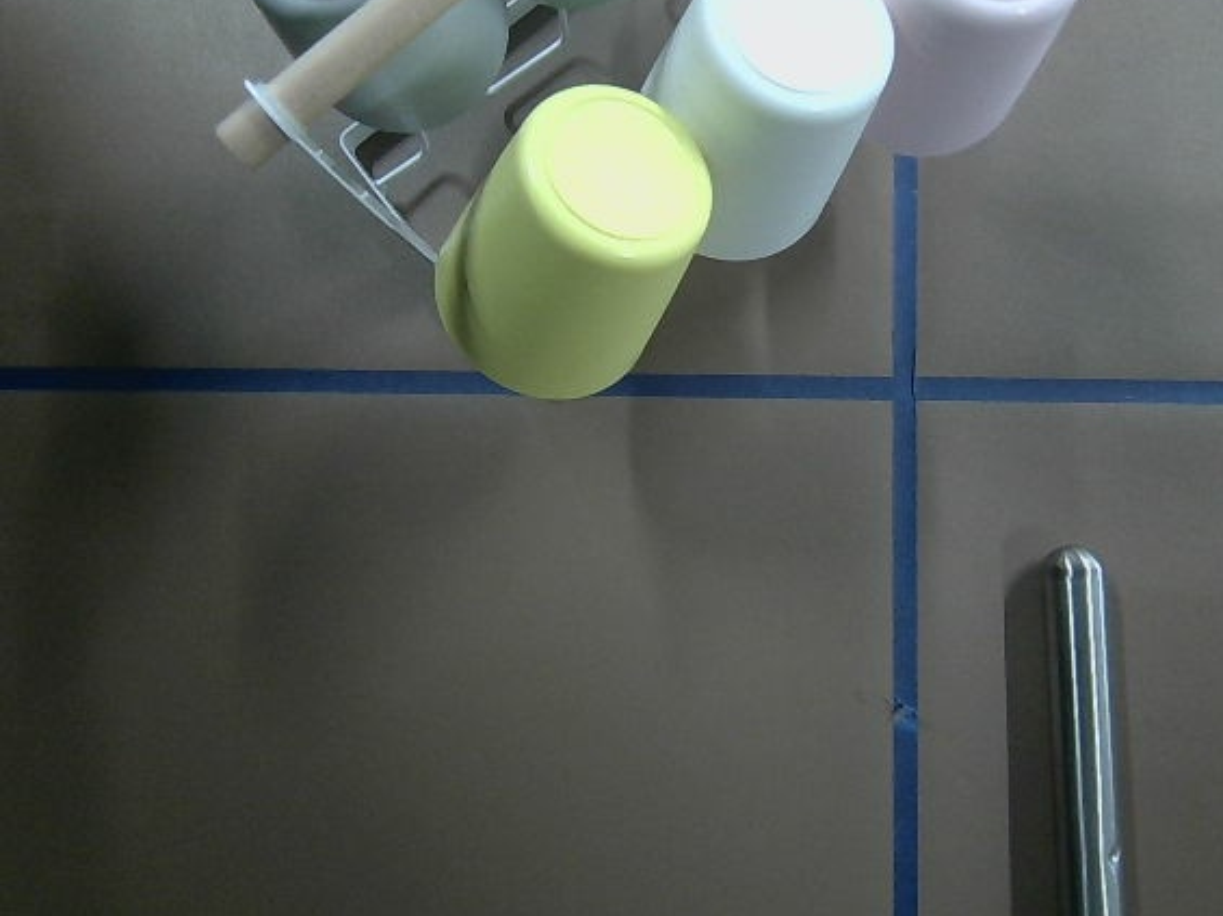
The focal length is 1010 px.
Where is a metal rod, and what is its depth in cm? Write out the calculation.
Pixel: (1074, 570)
Edges: (1064, 753), (1116, 749)
Size in pixels = √((1116 - 1064)² + (753 - 749)²) = 52 px
Physical size ≈ 2.1 cm
Depth = focal length × physical size / size in pixels = 1010 × 2.1 / 52 = 40.8 cm
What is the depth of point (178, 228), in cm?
42.7
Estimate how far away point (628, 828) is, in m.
0.41
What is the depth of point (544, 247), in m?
0.27
